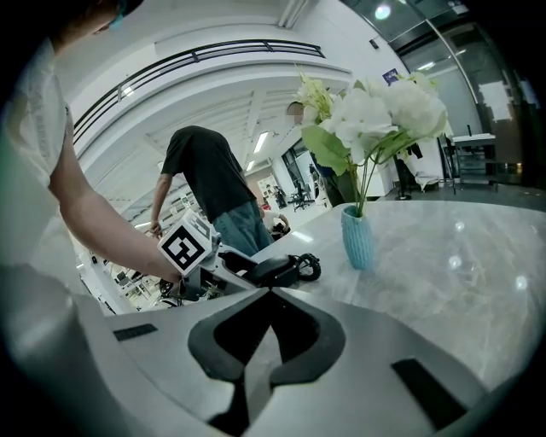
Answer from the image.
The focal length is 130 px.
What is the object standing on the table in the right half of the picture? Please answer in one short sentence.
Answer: It is a light blue vase holding white flowers.
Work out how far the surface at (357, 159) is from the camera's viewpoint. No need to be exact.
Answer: around 9 cm
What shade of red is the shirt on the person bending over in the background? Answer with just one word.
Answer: Black
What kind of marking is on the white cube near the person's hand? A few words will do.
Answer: Black-and-white square marker pattern
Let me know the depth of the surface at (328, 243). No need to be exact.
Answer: around 36 cm
